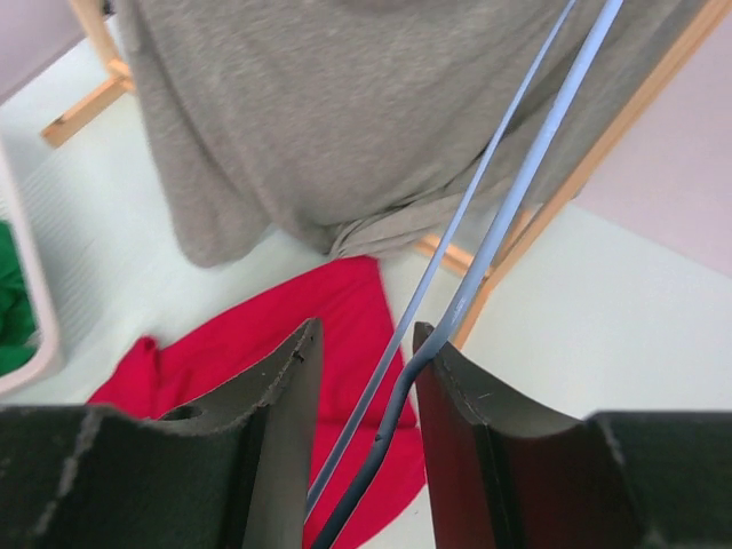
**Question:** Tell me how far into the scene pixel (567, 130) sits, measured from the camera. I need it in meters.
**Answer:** 0.346

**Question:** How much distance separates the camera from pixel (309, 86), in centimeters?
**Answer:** 33.0

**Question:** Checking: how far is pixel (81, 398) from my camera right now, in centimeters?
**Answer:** 47.7

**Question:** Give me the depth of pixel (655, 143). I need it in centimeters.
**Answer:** 52.0

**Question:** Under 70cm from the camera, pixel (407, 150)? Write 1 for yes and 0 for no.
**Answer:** 1

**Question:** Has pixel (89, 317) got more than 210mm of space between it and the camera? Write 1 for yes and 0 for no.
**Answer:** 1

